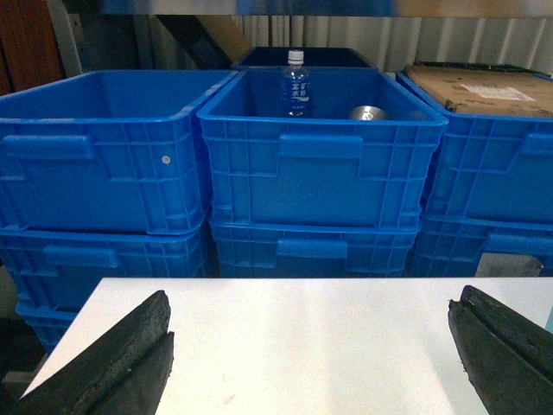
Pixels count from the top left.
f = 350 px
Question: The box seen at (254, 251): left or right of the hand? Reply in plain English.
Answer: To center on the box seen at (254, 251), the arm must translate left.

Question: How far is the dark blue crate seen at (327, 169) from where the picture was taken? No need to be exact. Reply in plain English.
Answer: The distance from the camera to the dark blue crate seen at (327, 169) is 458 millimeters.

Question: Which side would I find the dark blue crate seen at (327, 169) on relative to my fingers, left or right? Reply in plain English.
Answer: Relative to the end effector, the dark blue crate seen at (327, 169) falls on the right.

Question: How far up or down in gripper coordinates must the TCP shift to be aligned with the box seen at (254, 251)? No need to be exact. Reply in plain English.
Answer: The up/down offset of the box seen at (254, 251) from the tool axis, in gripper coordinates, is 246 millimeters down.

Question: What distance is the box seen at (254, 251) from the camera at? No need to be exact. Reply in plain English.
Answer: The box seen at (254, 251) appears at a camera distance of 533 millimeters.

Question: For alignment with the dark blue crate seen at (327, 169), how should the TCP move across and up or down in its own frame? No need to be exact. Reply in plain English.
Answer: Aligning the claw with the dark blue crate seen at (327, 169) in the gripper frame takes 49 millimeters to the right and 110 millimeters down.

